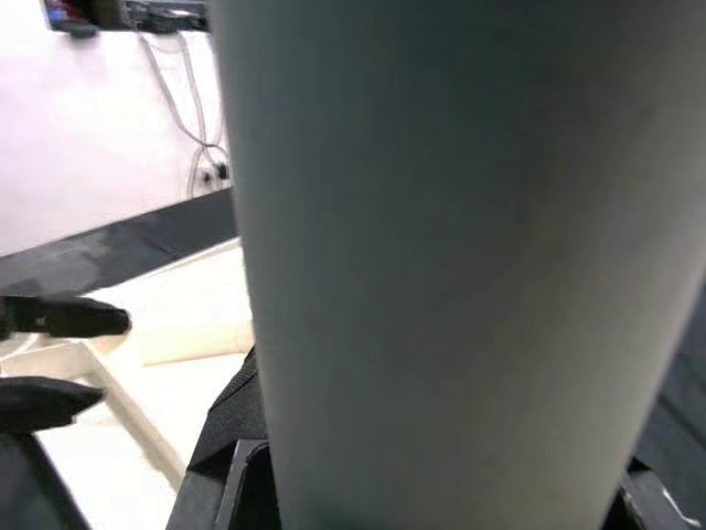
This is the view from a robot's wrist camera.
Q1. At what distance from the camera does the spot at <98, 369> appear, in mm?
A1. 349 mm

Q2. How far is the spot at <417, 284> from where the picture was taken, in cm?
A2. 5.2 cm

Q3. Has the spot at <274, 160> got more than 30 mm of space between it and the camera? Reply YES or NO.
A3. YES

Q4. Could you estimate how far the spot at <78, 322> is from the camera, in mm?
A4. 334 mm

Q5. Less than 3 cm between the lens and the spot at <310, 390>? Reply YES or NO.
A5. NO

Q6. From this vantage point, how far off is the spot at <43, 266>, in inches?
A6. 19.9 in

